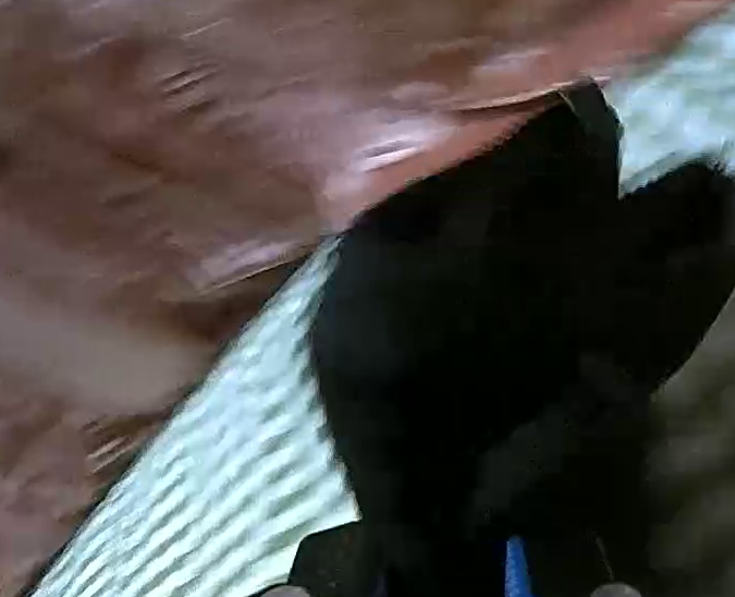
For point x=345, y=106 versus point x=640, y=138, closer to the camera is point x=640, y=138.
Between point x=714, y=374 and point x=234, y=429, the object deeper in the scene is point x=234, y=429.
The camera sees point x=59, y=118 at a depth of 43.1 cm.
